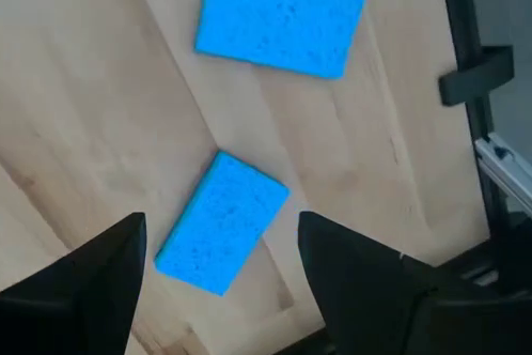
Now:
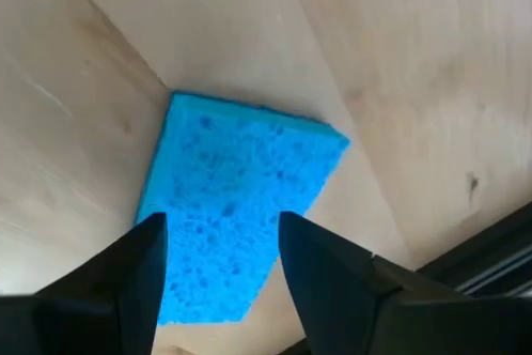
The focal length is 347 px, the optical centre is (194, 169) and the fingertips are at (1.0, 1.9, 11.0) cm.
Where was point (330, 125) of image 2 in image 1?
[286, 186]
